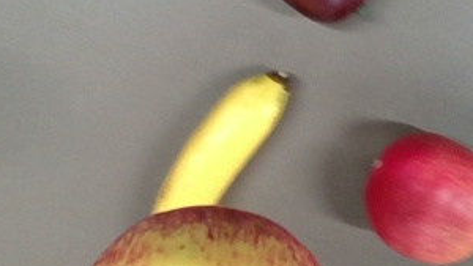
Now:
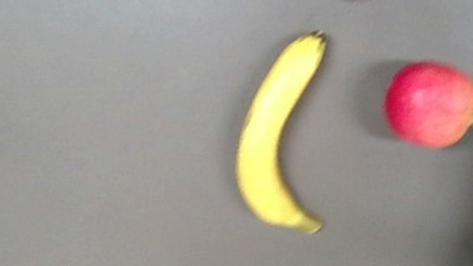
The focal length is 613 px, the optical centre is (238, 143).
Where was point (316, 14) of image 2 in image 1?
[280, 43]
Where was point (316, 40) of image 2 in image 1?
[276, 86]
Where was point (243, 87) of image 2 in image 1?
[165, 134]
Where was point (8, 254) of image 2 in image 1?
out of view
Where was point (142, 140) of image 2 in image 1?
[12, 193]
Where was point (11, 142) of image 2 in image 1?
out of view
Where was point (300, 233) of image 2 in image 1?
out of view
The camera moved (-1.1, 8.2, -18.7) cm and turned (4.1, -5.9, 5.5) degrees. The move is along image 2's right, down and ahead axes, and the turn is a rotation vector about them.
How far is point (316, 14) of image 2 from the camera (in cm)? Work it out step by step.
Match in image 1: (280, 43)
Lens distortion: small
Corrected for the turn = (280, 43) rotated by (-4.1, 5.9, -5.5) degrees = (336, 80)
Disparity in y = 80 - 14 = 66 px
Pixels from centre = 80 - 143 = -63 px
Depth = (focal length × move down - pixels from centre × move ahead) / disparity = (613 × 8.2 - (-63) × (-18.7)) / 66 = (5026.6 - 1178.1) / 66 = 3848.5 / 66 = 58.3 cm
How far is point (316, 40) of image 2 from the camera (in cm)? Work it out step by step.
Match in image 1: (276, 86)
Lens distortion: small
Corrected for the turn = (276, 86) rotated by (-4.1, 5.9, -5.5) degrees = (336, 123)
Disparity in y = 123 - 40 = 83 px
Pixels from centre = 123 - 143 = -20 px
Depth = (focal length × move down - pixels from centre × move ahead) / disparity = (613 × 8.2 - (-20) × (-18.7)) / 83 = (5026.6 - 374) / 83 = 4652.6 / 83 = 56.1 cm
